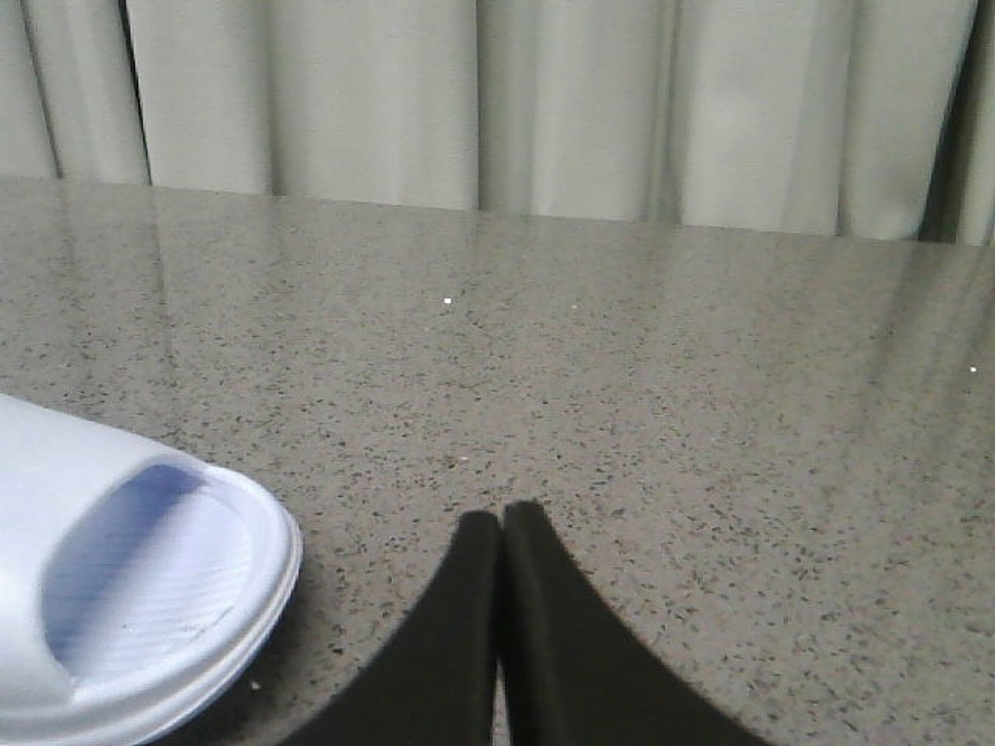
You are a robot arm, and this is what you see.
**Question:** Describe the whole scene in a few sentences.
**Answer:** A speckled, brownish-grey surface stretches back to a pale, vertically folded backdrop that looks like a curtain. A white object that looks like a slipper, with an open end, is partly in view at the lower left. Two dark gripper fingers reach up from the bottom edge near the middle.

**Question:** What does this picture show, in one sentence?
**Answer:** It shows a gripper's view of a speckled surface with a white slipper-like object at the left and a pale, folded backdrop behind.

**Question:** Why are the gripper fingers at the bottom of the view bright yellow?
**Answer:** They aren't yellow; the gripper fingers are dark, close to black.

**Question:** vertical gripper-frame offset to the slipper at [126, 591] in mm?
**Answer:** 49 millimetres down.

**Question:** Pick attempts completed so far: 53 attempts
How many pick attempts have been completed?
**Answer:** 53 attempts

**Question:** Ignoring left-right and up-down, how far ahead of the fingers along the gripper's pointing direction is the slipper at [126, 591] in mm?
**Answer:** 59 millimetres.

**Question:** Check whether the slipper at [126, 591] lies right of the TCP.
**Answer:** No.

